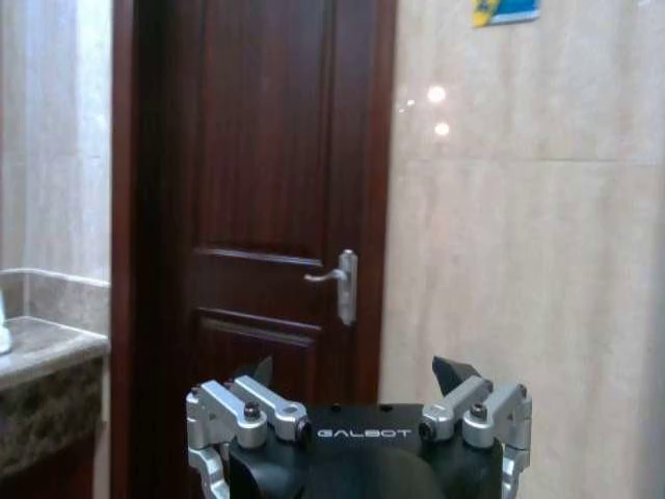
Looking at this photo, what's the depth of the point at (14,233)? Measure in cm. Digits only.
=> 107.9
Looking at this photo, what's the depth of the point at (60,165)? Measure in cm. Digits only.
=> 106.4
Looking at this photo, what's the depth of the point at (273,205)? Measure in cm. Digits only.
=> 95.8
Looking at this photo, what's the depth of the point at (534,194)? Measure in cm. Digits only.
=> 68.0
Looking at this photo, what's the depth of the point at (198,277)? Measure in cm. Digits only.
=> 103.3
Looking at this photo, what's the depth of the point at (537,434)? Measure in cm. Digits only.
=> 68.1
